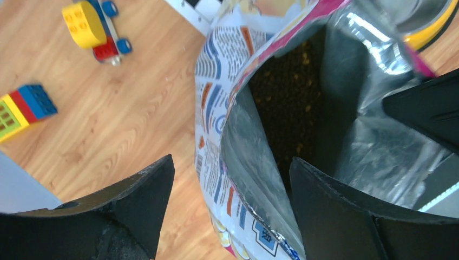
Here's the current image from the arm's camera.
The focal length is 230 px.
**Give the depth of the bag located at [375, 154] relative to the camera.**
0.186 m

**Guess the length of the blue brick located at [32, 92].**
0.063 m

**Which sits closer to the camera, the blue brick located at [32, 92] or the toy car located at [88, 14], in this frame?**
The toy car

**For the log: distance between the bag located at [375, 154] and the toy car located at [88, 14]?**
0.413 m

